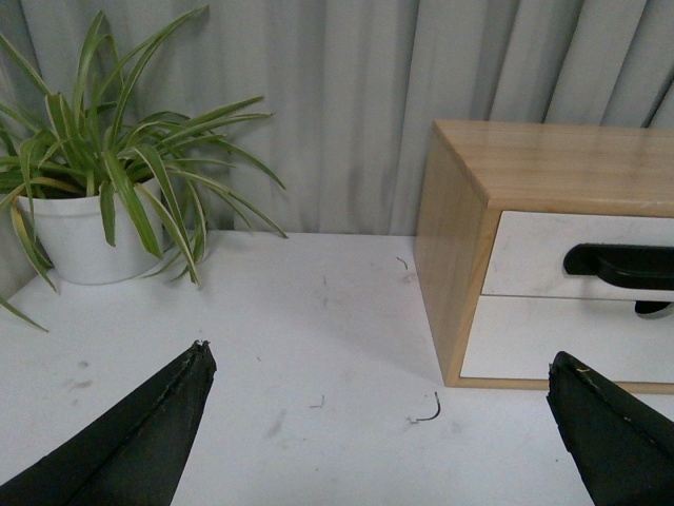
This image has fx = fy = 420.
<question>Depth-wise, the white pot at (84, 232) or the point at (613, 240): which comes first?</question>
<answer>The point at (613, 240), it seems.</answer>
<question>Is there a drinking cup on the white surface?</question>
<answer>No, there is no drinking cup on the white surface.</answer>
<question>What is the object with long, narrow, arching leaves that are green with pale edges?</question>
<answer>It is a potted plant that resembles a spider plant.</answer>
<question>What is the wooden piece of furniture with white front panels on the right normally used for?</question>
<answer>It is normally used for storing household items.</answer>
